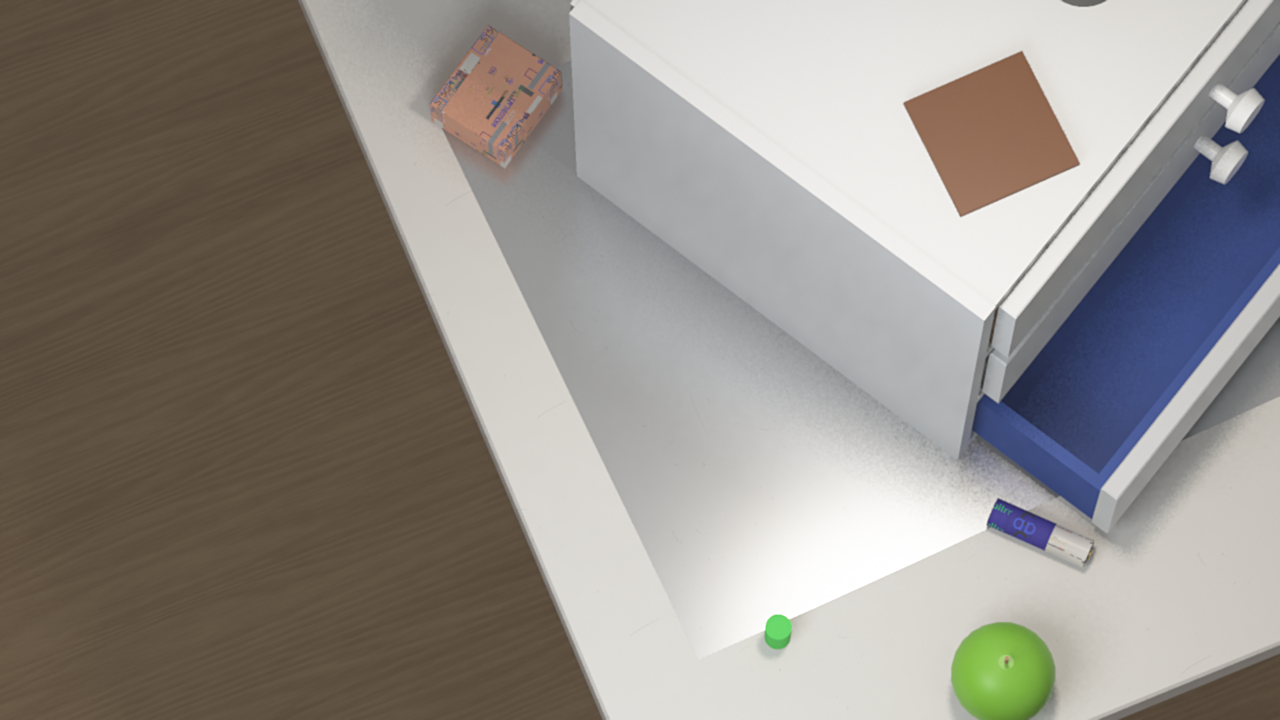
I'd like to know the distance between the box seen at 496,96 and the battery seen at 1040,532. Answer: 0.44 metres.
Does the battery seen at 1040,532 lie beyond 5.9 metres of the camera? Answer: Nope.
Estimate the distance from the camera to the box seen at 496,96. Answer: 3.26 metres.
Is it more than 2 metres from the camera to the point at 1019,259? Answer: Yep.
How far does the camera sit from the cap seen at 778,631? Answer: 3.16 metres.
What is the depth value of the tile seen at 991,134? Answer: 2.98 metres.
